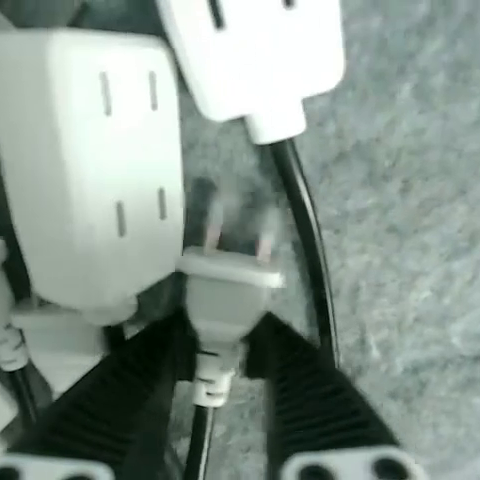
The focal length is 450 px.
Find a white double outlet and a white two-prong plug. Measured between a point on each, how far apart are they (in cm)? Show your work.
White double outlet: at (88, 170), depth ≈ 7.8 cm
White two-prong plug: at (221, 290), depth ≈ 10.8 cm
Gap across the image ≈ 3.3 cm
Depth gap = 10.8 - 7.8 = 3.0 cm
Straight-line distance = sqrt(gap across the image^2 + depth gap^2) = sqrt(3.3^2 + 3.0^2) = 4.5 cm
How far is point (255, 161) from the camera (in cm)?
10.2
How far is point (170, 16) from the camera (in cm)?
7.7
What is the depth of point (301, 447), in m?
0.080
